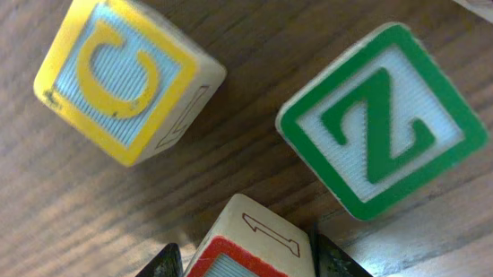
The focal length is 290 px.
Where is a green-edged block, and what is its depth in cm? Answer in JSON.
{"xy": [380, 125], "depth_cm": 5.6}
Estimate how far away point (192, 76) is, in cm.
6.0
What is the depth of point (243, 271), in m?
0.070
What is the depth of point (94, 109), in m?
0.066
